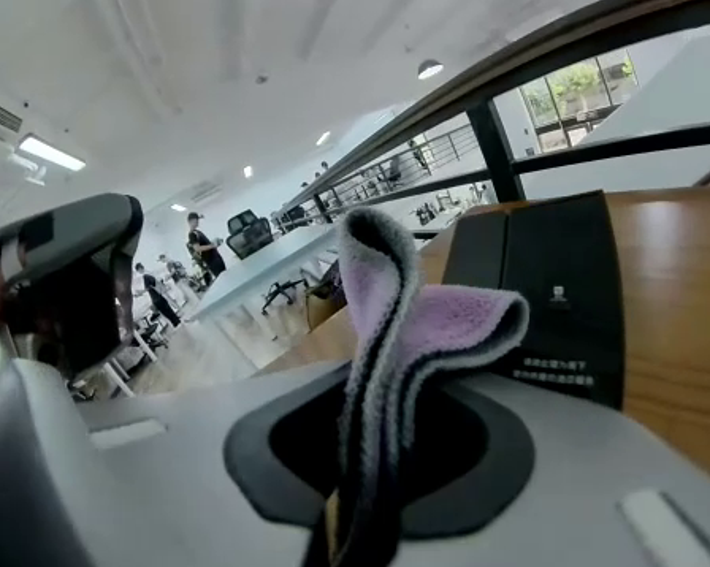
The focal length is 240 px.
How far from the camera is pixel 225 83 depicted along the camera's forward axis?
331.6 centimetres

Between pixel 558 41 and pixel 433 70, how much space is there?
4.711m

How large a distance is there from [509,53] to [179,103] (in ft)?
17.602

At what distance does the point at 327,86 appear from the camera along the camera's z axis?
409.7 cm

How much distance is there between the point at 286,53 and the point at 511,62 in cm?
503.5

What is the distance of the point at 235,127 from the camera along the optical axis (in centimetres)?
414.0

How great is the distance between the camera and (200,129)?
12.685 ft

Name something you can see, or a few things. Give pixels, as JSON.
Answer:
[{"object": "cloth", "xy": [400, 330]}]

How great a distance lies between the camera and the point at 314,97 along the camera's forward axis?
4193 millimetres

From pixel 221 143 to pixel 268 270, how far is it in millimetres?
4961

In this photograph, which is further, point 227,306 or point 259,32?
point 259,32

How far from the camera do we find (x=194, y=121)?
3.682 metres

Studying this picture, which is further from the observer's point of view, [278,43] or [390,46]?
[390,46]

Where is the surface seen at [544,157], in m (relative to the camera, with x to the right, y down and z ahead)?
(0.408, -0.262, 0.378)

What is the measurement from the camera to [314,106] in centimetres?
434.3

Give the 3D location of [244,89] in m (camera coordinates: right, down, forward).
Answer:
(-2.270, -3.605, 3.588)

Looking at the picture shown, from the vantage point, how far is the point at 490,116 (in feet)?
1.327

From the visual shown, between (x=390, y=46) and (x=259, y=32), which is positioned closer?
(x=259, y=32)
